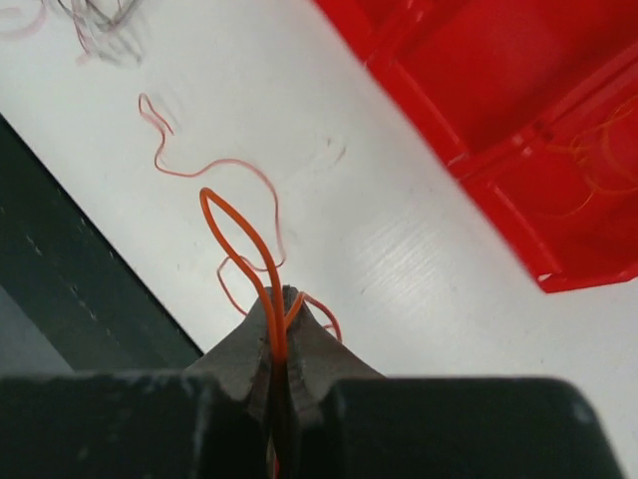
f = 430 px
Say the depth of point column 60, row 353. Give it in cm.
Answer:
about 44.8 cm
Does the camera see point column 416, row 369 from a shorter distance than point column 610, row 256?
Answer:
no
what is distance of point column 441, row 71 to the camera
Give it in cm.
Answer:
about 37.5 cm
